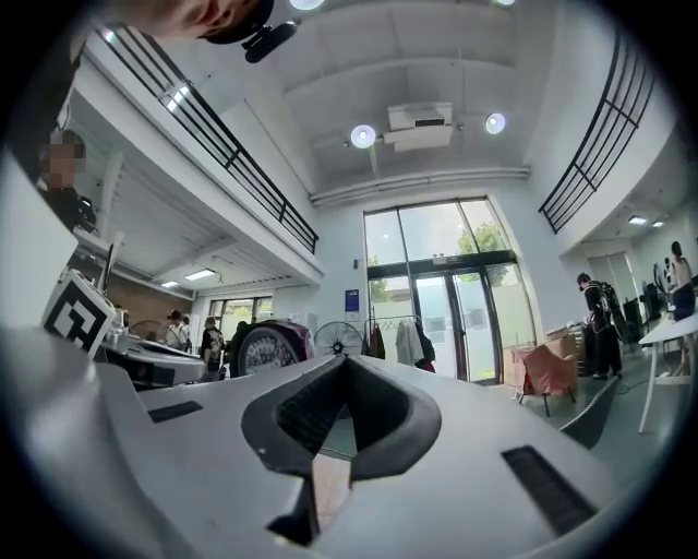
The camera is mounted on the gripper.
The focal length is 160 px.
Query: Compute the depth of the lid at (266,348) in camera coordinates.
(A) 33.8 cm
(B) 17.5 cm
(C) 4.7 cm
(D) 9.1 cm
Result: A
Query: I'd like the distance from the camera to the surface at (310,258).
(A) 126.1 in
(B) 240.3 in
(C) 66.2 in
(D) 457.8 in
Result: A
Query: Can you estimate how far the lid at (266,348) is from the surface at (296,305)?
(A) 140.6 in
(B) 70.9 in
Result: A
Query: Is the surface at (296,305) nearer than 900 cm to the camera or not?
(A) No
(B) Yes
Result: B
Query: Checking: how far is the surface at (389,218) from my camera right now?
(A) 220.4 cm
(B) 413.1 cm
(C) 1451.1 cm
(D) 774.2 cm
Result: B
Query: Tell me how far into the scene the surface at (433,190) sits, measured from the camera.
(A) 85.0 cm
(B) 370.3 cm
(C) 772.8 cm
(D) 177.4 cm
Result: B
